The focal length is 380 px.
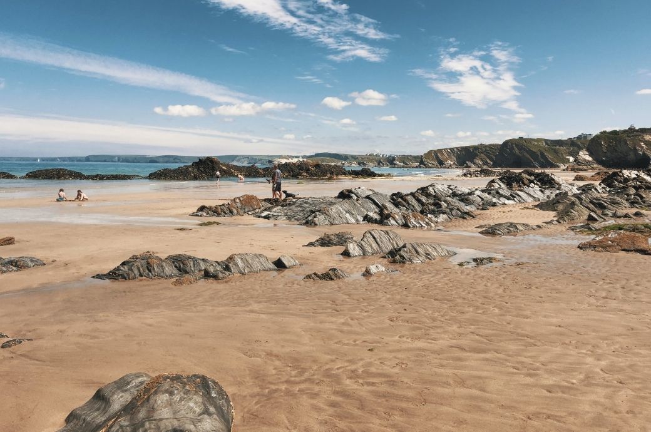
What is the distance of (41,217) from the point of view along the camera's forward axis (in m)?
21.8

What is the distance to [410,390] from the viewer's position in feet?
16.9

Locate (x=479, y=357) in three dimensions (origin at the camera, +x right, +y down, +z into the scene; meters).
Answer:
(2.47, 2.27, 6.16)

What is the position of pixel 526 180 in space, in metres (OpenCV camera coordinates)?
(20.84, -3.66, 39.62)

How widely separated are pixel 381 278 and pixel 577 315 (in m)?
4.71

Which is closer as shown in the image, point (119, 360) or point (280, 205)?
point (119, 360)

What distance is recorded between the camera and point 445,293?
9.57 meters

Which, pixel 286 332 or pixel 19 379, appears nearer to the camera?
pixel 19 379

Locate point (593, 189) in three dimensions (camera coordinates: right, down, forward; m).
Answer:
(24.82, -2.47, 35.50)

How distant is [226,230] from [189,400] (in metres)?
15.2

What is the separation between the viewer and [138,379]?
453 centimetres

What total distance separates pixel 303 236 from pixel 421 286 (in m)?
8.17

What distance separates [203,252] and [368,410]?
10410 millimetres

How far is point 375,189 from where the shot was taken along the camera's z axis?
154 feet

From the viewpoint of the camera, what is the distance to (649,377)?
5496 mm

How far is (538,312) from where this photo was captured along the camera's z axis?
829cm

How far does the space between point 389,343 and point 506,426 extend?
2.48 m

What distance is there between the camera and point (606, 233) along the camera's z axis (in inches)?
681

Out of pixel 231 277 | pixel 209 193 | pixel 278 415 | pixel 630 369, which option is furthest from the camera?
pixel 209 193

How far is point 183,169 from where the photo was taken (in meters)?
74.8

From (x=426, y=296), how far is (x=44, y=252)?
12813 millimetres

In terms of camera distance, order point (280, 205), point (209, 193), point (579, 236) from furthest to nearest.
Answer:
1. point (209, 193)
2. point (280, 205)
3. point (579, 236)
